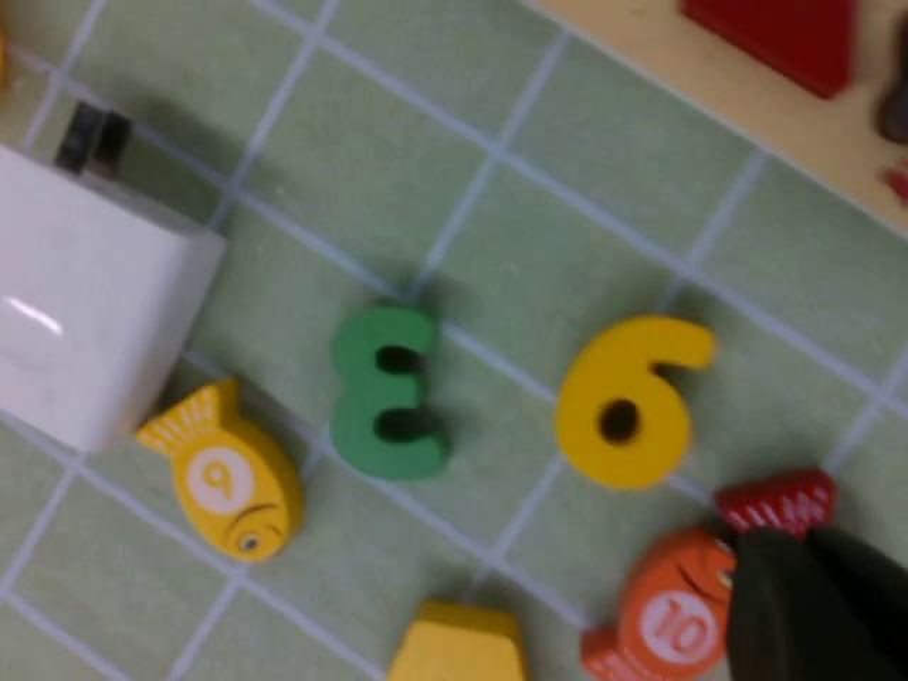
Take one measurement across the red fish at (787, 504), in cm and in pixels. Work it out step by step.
True size ≈ 2.4 cm
Endpoints: (724, 521), (836, 492)
Apparent size = √((836 − 724)² + (521 − 492)²) = 116 px
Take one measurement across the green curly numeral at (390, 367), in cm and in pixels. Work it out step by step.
True size ≈ 4.0 cm
Endpoints: (390, 305), (390, 480)
Apparent size = 480 − 305 = 175 px
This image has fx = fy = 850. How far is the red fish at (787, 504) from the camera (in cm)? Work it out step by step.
Distance from the camera = focal length × true size / apparent size = 850 × 2.4 / 116 = 17.6 cm
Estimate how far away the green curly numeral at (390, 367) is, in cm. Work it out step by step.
Distance from the camera = focal length × true size / apparent size = 850 × 4.0 / 175 = 19.4 cm
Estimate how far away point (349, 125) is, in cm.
19.6
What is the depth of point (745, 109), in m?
0.183
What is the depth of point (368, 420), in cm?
19.2
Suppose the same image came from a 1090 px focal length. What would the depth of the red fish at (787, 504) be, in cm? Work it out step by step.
Distance from the camera = focal length × true size / apparent size = 1090 × 2.4 / 116 = 22.6 cm
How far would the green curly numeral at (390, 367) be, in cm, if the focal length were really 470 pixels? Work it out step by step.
Distance from the camera = focal length × true size / apparent size = 470 × 4.0 / 175 = 10.7 cm
